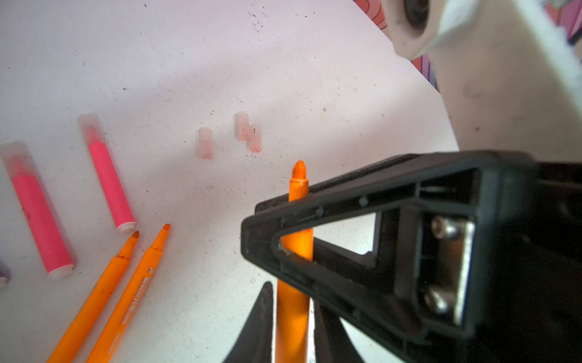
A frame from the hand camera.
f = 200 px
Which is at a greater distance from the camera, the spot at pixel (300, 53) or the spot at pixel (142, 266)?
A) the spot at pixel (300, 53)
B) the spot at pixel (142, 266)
A
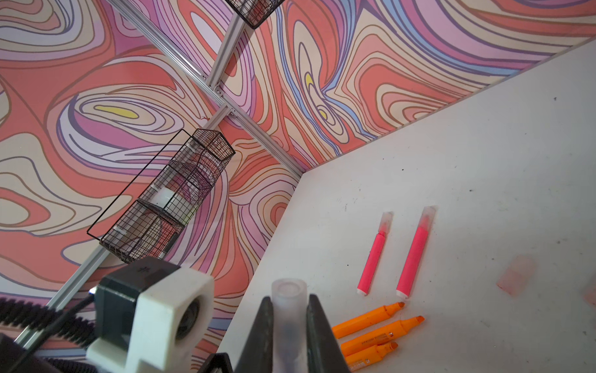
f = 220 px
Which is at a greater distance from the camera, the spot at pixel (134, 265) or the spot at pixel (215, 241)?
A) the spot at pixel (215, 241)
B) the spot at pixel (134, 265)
A
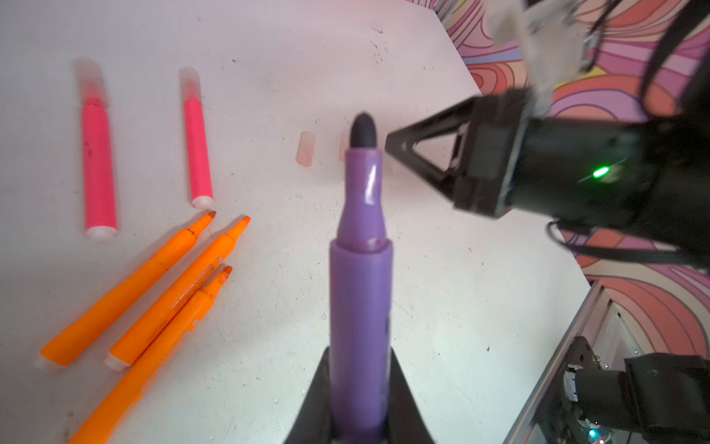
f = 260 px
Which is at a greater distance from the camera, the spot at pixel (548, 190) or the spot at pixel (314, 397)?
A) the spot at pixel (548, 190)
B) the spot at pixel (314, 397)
A
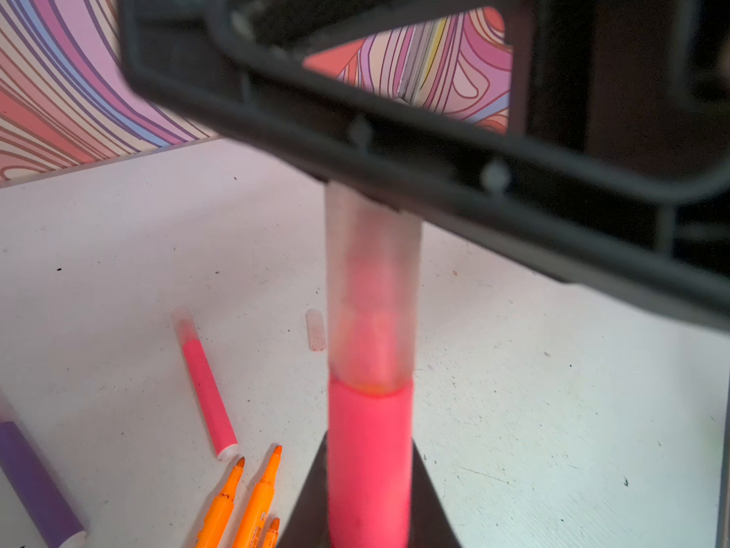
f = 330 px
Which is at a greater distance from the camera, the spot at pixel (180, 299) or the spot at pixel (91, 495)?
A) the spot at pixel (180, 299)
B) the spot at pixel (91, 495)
A
